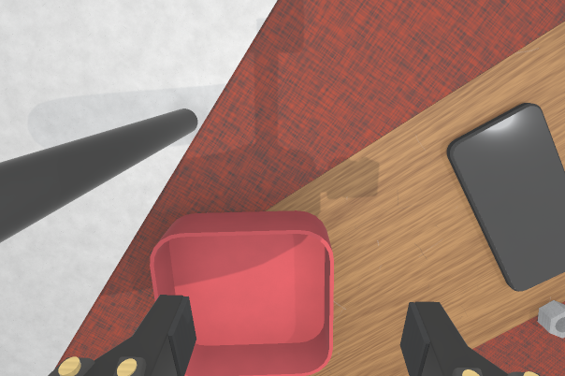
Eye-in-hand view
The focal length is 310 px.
Query: How much more must the gripper move forward for its fingers to be level with the tray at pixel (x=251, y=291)? I need it in millimetres. Digits only.
Result: 125
Query: Determine whether the phone or the nut is closer to the gripper's fingertip.
Result: phone
Query: How far are the gripper fingertips from the spot at pixel (x=260, y=248)? I need it in millimetres. Digits only.
Result: 160
Query: Looking down the gripper's axis, how far ahead of the tips is the spot at pixel (x=17, y=176)? I need it in millimetres. Digits only.
Result: 249
Query: Tell me whether the tray is left or right of the end effector.
Result: left
Query: The spot at pixel (x=17, y=176) on the left side of the tool?
Result: yes
